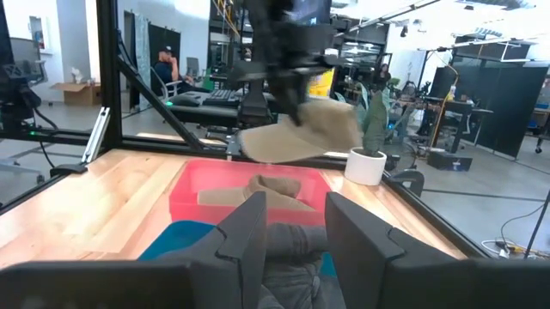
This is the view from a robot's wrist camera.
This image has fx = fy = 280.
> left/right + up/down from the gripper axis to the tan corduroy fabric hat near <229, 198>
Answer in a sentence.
You'd move 8.0 cm left and 16.5 cm down.
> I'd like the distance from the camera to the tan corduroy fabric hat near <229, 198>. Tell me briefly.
Depth: 45.0 cm.
